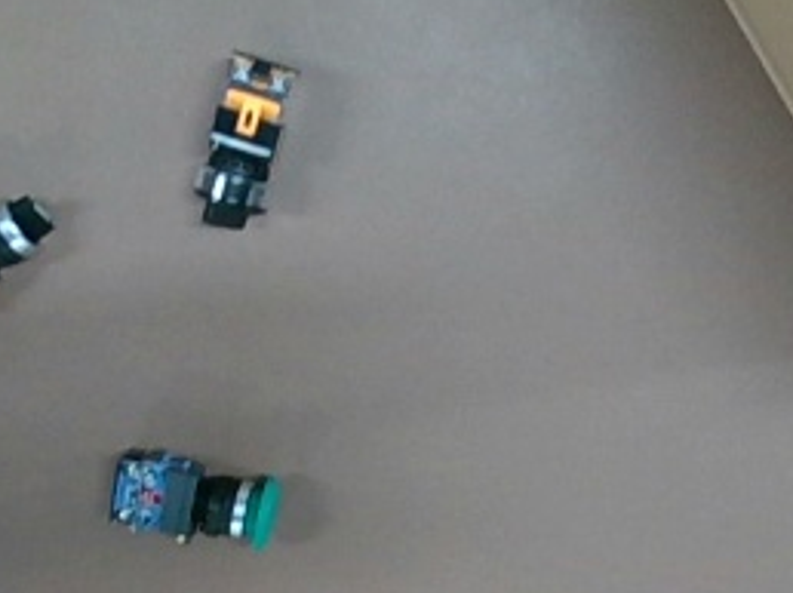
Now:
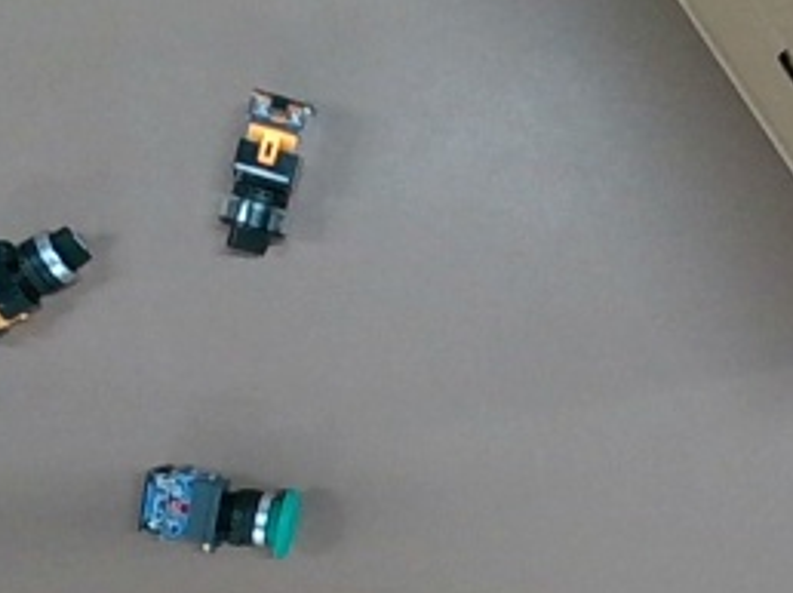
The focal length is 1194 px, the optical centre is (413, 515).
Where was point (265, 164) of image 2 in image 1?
[245, 135]
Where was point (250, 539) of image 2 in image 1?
[227, 530]
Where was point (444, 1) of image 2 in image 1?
out of view
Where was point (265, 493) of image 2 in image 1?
[243, 481]
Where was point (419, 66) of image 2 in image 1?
[414, 23]
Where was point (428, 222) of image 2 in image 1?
[420, 196]
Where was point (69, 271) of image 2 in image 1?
[29, 244]
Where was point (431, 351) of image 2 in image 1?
[421, 334]
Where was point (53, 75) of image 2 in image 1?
[9, 23]
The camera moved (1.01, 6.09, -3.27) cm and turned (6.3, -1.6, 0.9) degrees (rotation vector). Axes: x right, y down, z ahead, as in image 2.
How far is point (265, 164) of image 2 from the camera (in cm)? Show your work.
Same point in image 1: (245, 135)
Lens distortion: small
Without the rotation = (245, 135) rotated by (-6.3, 1.6, -0.9) degrees = (278, 279)
Disparity in y = 279 - 164 = 115 px
Pixels from centre = 279 - 515 = -236 px
Depth = (focal length * move down - pixels from centre * move ahead) / disparity = (1194 * 6.09 - (-236) * (-3.27)) / 115 = (7271.46 - 771.72) / 115 = 6499.74 / 115 = 56.5 cm
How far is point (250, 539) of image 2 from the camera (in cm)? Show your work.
Same point in image 1: (227, 530)
Lens distortion: small
Without the rotation = (227, 530) rotated by (-6.3, 1.6, -0.9) degrees = (261, 664)
Disparity in y = 664 - 539 = 125 px
Pixels from centre = 664 - 515 = 149 px
Depth = (focal length * move down - pixels from centre * move ahead) / disparity = (1194 * 6.09 - 149 * (-3.27)) / 125 = (7271.46 - (-487.23)) / 125 = 7758.69 / 125 = 62.1 cm
